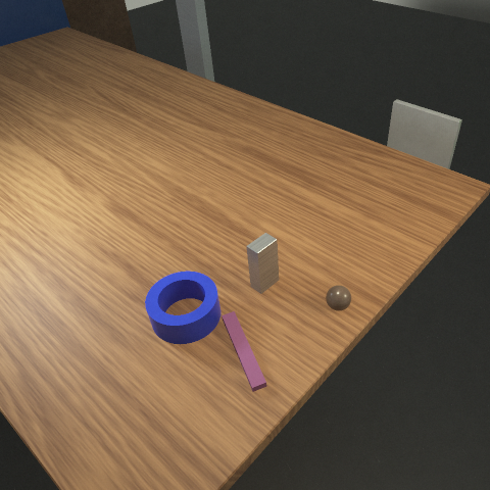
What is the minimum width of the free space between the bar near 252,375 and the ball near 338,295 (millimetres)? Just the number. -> 146
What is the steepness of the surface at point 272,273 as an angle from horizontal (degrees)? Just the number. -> 90
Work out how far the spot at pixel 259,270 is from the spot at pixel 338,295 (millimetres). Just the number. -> 136
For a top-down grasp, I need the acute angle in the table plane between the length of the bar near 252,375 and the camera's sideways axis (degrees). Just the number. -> 70
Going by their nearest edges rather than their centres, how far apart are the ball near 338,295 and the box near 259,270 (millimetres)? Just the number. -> 97
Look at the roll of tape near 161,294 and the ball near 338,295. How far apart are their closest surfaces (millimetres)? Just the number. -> 178
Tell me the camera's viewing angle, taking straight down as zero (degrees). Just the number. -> 48
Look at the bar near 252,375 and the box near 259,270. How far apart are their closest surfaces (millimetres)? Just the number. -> 63
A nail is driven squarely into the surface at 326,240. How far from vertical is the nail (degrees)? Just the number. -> 0
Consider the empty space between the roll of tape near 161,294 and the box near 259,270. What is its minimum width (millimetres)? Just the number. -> 64
